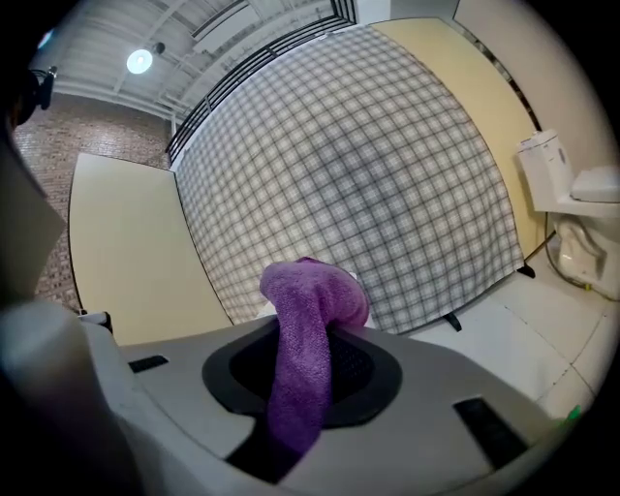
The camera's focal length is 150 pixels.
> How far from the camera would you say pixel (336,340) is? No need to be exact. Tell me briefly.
That's 8 centimeters.
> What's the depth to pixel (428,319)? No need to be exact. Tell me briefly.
57 centimeters.
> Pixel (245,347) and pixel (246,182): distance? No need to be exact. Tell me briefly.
83 centimeters or so.
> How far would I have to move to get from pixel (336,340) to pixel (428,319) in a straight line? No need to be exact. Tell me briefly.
Roughly 81 centimeters.
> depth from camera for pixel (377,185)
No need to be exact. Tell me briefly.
It's 55 centimeters away.
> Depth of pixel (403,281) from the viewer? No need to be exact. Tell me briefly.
Looks like 58 centimeters.
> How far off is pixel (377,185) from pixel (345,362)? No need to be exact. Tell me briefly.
They're about 63 centimeters apart.
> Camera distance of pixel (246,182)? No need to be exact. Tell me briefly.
It's roughly 72 centimeters from the lens.
